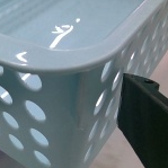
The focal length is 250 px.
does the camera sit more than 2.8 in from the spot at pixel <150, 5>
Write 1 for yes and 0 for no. 1
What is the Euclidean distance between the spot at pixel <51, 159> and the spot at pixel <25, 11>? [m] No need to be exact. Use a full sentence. distance from the spot at pixel <51, 159> to the spot at pixel <25, 11> is roughly 0.22 m
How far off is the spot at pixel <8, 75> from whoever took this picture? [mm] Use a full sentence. The z-distance from the camera to the spot at pixel <8, 75> is 85 mm.
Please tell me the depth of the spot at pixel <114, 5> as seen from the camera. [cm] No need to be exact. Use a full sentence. In camera coordinates, the spot at pixel <114, 5> has a depth of 31 cm.
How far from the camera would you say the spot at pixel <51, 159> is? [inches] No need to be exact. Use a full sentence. The spot at pixel <51, 159> is at a depth of 4 in.
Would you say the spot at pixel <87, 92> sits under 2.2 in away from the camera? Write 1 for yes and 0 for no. 0
